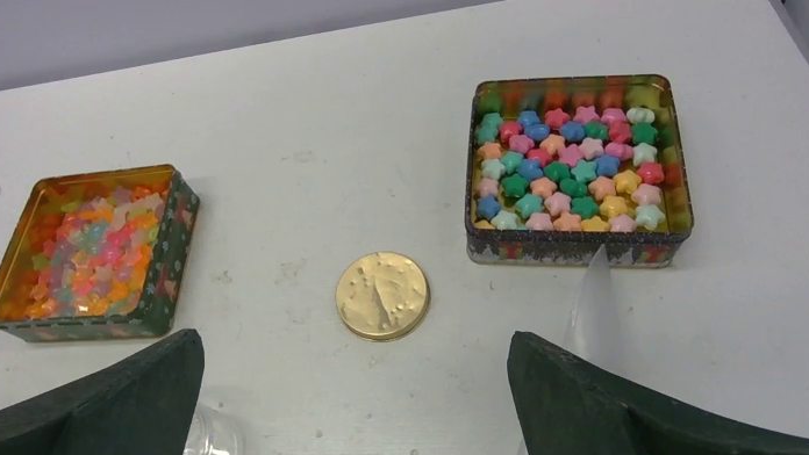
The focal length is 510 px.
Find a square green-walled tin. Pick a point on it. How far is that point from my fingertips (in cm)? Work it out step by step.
Where the fingertips would meet: pixel (353, 339), depth ≈ 14.9 cm
Square green-walled tin: pixel (147, 322), depth ≈ 45.2 cm
Forward = object depth - fingertip depth = 45.2 - 14.9 = 30.3 cm
Right of the fingertips ≈ -19.2 cm
Down from the fingertips ≈ 2.2 cm
Distance = √(forward² + right² + down²) = √(30.3² + (-19.2)² + 2.2²) = 35.9 cm
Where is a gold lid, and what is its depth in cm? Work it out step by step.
Position in the image: (382, 289)
Edge pixels: (336, 296), (429, 296)
Size in the image = 429 - 336 = 93 px
Physical size ≈ 8.3 cm
Depth = focal length × physical size / size in the image = 510 × 8.3 / 93 = 45.5 cm
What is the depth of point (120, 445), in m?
0.098
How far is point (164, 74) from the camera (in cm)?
67.3
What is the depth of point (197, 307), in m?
0.489
